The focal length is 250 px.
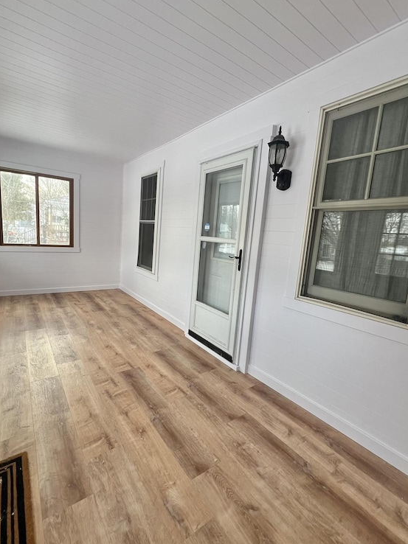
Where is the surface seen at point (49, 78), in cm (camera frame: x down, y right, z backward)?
(-185, -148, -235)

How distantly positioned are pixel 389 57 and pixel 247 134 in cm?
116

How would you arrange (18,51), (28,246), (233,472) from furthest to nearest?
1. (28,246)
2. (18,51)
3. (233,472)

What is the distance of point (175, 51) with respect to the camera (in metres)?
1.93

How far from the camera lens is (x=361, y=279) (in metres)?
1.85

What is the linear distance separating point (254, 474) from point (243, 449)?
0.58 ft

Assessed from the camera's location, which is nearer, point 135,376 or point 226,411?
point 226,411

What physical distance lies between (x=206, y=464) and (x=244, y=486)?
0.24 metres

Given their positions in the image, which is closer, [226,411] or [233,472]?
[233,472]

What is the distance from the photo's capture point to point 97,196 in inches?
204

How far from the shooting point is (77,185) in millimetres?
4919

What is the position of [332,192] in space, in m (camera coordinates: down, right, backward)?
(-0.62, 1.00, -1.98)

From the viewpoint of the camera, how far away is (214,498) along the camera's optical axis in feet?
4.43

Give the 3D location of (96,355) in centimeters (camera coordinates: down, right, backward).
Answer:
(90, -117, -269)

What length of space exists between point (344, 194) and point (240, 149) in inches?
45.0

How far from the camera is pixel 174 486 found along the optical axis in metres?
1.39

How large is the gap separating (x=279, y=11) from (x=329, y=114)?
77 centimetres

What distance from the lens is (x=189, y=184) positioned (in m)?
3.48

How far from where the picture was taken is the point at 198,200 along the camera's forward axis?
124 inches

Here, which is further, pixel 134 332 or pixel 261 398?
pixel 134 332

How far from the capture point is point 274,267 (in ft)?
7.70

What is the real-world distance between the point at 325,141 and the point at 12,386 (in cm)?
326

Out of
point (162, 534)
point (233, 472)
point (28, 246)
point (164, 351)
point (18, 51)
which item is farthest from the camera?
point (28, 246)
